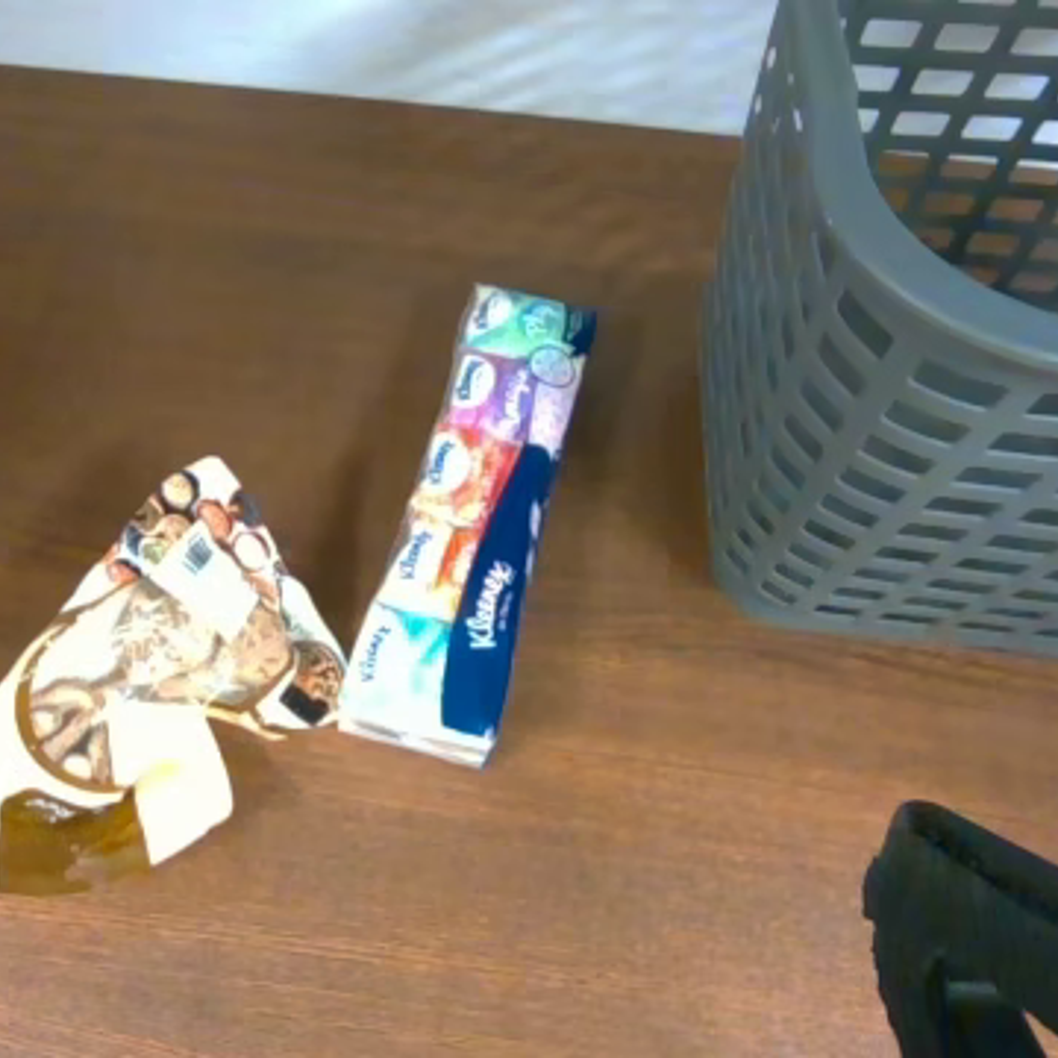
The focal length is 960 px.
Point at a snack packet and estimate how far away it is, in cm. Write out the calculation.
Location: (69, 789)
Edge pixels: (33, 641), (229, 810)
Size in the image = √((229 − 33)² + (810 − 641)²) = 259 px
Physical size ≈ 11.7 cm
Depth = focal length × physical size ÷ size in the image = 960 × 11.7 ÷ 259 = 43.4 cm
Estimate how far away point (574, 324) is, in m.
0.53
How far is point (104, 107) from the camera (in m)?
0.71
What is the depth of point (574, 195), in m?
0.67
